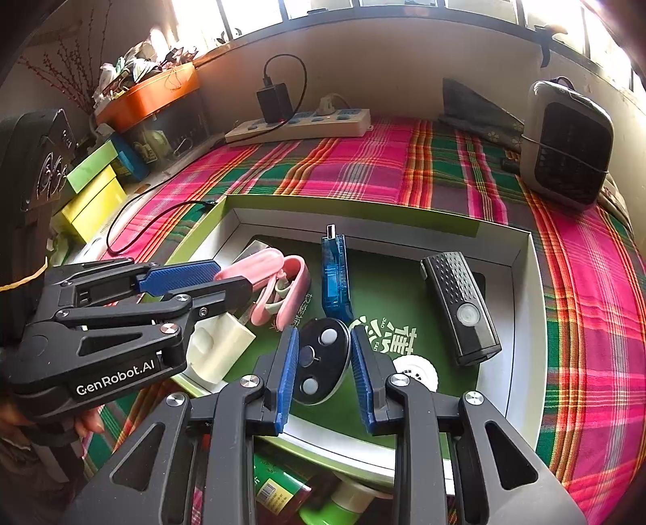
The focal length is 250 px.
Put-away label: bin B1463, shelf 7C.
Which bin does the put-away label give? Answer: Bin B1463
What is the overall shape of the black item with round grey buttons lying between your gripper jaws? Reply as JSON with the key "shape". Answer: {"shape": "oval"}
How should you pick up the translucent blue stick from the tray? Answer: Gently, by its long sides.
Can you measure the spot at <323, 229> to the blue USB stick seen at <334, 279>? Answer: 6.3cm
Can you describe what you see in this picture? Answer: Black gripper arms with blue-edged jaws reach over a green-and-white tray of small items on a bright plaid cloth, with a power strip and boxes behind it near a curved window.
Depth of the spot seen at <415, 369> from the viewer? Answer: 10.2cm
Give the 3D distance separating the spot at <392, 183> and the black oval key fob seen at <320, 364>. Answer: 18.8cm
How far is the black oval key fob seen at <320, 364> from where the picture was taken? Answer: 11.0cm
